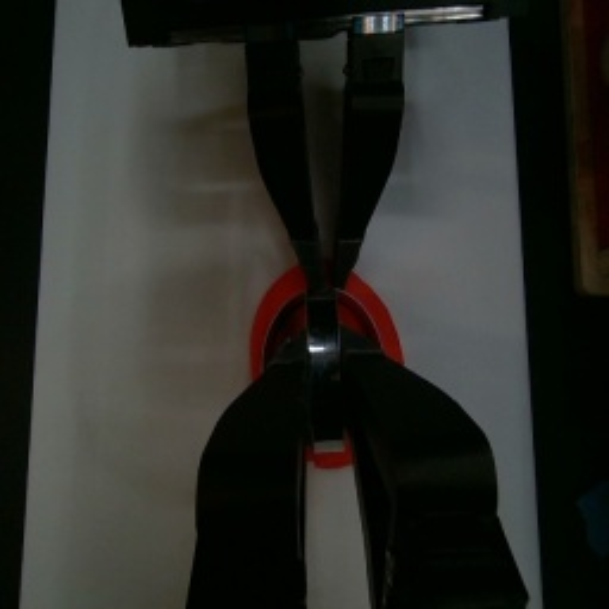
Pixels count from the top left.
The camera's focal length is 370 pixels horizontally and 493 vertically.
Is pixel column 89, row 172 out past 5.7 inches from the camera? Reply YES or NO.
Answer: YES
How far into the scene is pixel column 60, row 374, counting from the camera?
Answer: 0.209 metres
